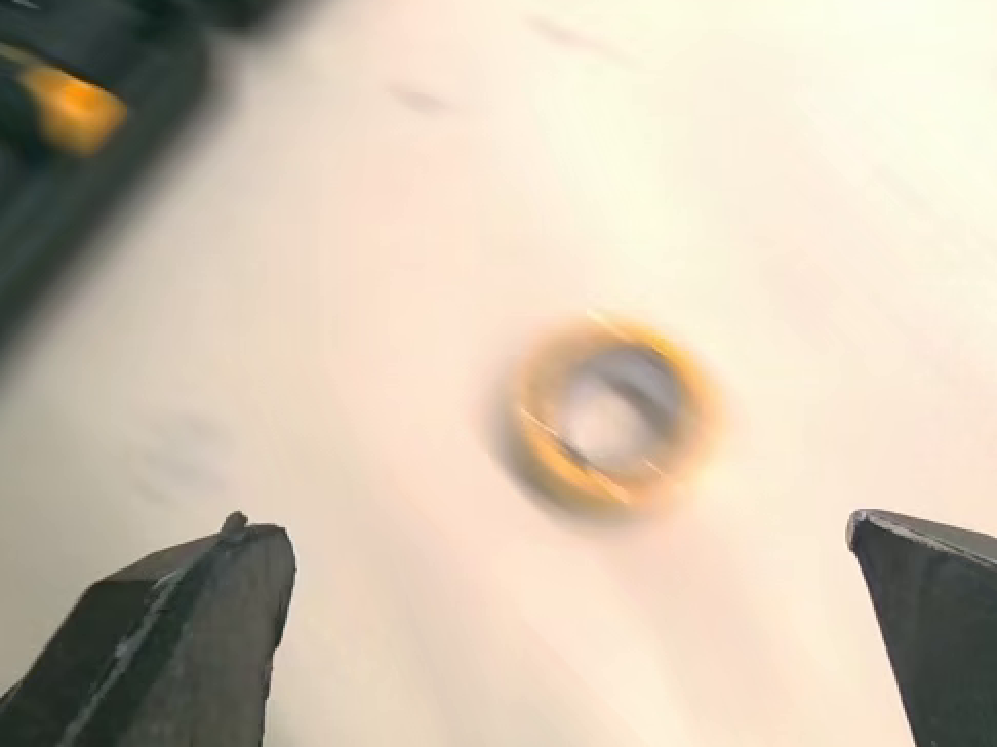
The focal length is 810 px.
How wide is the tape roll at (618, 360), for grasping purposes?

That'd be about 0.051 metres.

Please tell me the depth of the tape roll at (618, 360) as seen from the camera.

0.216 metres.

